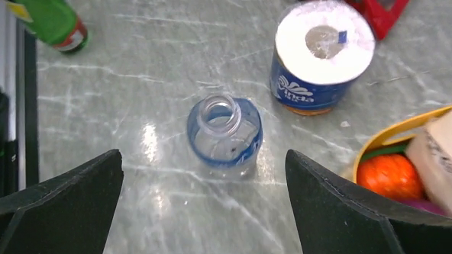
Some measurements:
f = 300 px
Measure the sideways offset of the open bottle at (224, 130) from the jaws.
right: 1.3 cm
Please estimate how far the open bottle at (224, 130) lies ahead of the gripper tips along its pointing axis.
5.3 cm
